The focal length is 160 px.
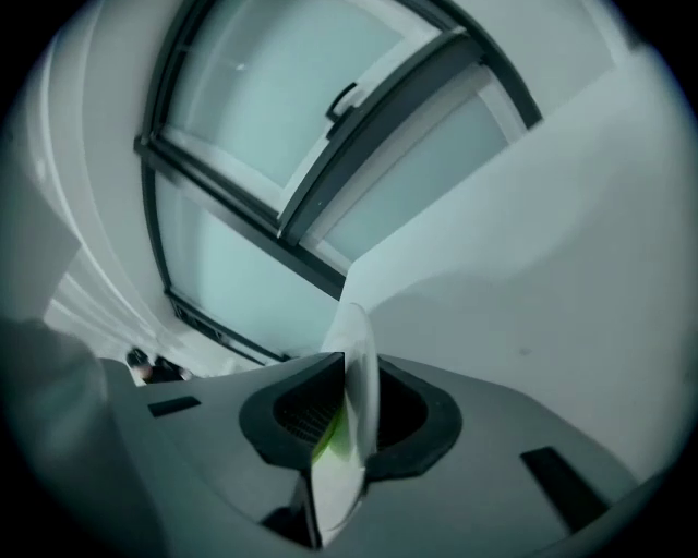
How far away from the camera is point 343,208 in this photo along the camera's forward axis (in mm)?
538

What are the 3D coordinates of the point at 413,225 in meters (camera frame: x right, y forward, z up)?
(0.084, 0.206, 0.067)

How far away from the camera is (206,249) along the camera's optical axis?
0.758 metres

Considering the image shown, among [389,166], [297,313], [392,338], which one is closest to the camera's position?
[392,338]

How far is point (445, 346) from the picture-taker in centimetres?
9.0

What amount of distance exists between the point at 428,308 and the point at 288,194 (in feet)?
1.902

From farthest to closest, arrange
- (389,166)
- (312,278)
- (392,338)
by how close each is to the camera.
1. (312,278)
2. (389,166)
3. (392,338)

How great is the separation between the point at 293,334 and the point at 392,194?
48.46 inches

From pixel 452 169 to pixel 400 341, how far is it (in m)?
0.532

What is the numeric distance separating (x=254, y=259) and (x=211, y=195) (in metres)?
0.371

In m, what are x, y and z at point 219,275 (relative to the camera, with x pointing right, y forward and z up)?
(-0.842, 0.901, 0.002)

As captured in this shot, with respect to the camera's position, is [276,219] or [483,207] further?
[276,219]

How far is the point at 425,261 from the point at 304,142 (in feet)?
1.646

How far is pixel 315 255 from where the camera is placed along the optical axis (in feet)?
2.189

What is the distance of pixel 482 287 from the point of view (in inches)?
3.59

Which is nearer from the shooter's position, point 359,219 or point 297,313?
point 359,219

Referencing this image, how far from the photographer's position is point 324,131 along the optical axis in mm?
376

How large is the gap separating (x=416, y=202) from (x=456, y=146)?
210 millimetres

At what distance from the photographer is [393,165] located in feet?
1.379

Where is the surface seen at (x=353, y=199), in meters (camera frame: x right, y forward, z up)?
(0.012, 0.512, 0.248)

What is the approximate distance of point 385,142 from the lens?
372 millimetres

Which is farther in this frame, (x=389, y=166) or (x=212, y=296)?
(x=212, y=296)

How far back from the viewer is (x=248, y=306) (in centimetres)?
109.8
